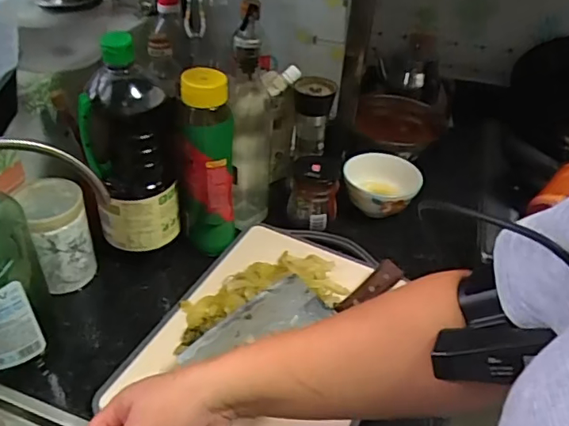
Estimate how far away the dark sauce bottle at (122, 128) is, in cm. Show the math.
Edge pixels: (121, 30), (133, 252)
Physical size ≈ 26.9 cm
Size in pixels = √((133 − 121)² + (252 − 30)²) = 222 px
Focal length ≈ 530 px
Depth = focal length × physical size / size in pixels = 530 × 26.9 / 222 = 64.2 cm
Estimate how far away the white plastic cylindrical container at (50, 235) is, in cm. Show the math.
Edge pixels: (38, 179), (81, 288)
Physical size ≈ 14.6 cm
Size in pixels = √((81 − 38)² + (288 − 179)²) = 117 px
Depth = focal length × physical size / size in pixels = 530 × 14.6 / 117 = 66.1 cm
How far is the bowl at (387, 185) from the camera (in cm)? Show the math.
Edge pixels: (344, 182), (423, 182)
Physical size ≈ 11.9 cm
Size in pixels = 423 − 344 = 79 px
Depth = focal length × physical size / size in pixels = 530 × 11.9 / 79 = 79.8 cm
